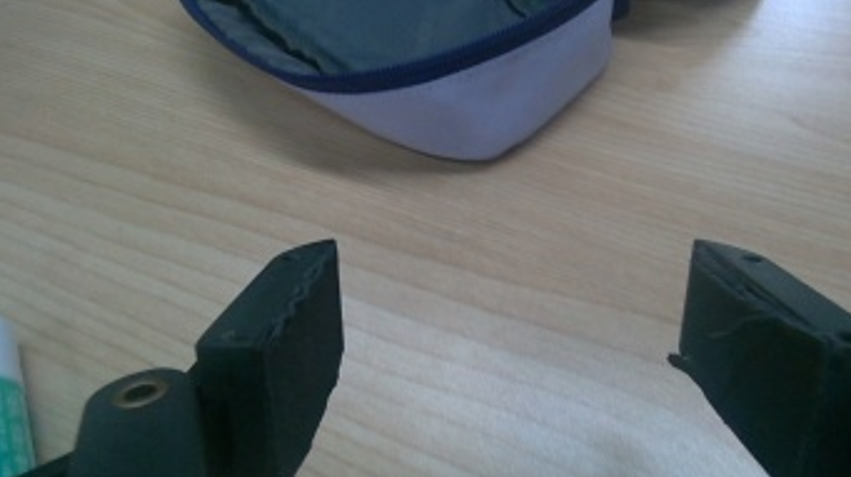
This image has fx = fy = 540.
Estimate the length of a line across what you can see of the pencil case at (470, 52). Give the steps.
True size ~ 14.2 cm
Edges: (233, 52), (610, 52)
Size in pixels = 610 - 233 = 377 px
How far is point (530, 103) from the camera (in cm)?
18.9
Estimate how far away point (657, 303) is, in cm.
16.1
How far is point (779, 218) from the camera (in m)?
0.173
